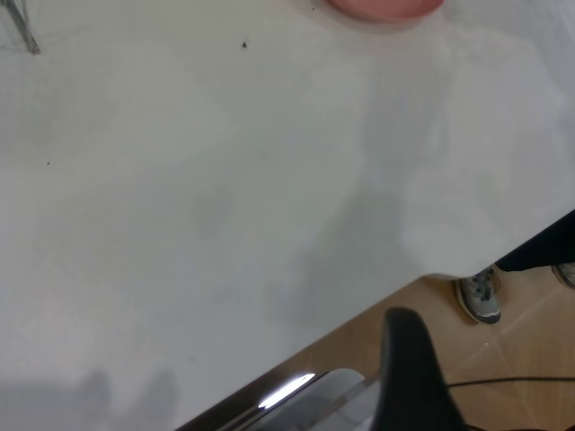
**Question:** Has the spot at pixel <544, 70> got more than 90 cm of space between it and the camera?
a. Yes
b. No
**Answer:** b.

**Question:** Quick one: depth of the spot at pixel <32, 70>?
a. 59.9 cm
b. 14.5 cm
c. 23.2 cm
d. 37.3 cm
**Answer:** d.

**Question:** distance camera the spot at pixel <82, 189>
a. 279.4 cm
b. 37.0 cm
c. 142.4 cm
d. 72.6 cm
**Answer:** b.

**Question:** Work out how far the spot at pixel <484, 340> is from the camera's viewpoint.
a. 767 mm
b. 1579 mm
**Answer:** b.

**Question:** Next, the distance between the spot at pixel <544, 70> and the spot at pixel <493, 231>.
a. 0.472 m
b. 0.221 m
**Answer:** b.

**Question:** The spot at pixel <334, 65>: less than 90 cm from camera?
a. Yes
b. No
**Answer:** a.

